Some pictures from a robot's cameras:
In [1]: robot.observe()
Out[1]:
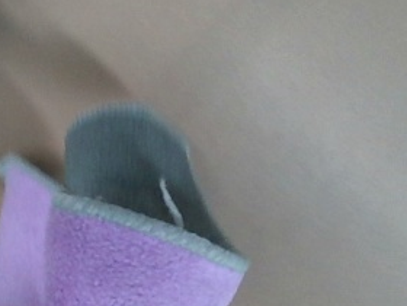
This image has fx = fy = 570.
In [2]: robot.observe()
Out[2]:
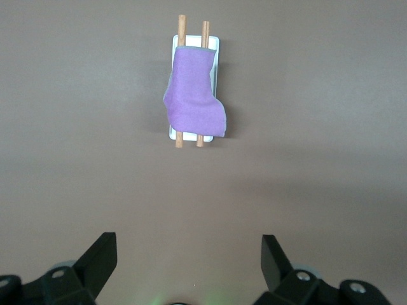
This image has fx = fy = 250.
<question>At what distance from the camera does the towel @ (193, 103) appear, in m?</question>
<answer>0.468</answer>
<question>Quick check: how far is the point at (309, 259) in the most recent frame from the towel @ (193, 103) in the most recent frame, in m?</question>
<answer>0.509</answer>
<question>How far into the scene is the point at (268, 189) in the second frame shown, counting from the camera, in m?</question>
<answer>0.619</answer>
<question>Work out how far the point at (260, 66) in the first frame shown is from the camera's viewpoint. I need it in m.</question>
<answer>0.365</answer>
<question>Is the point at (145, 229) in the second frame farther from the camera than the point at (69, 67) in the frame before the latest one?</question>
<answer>Yes.</answer>
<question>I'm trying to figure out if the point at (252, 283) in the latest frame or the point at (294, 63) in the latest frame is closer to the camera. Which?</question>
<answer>point at (294, 63) in the latest frame</answer>
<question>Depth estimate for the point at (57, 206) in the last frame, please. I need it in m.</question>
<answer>0.651</answer>
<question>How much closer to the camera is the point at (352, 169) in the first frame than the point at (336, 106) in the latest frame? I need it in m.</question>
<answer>0.174</answer>
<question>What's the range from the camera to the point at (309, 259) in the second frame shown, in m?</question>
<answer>0.646</answer>
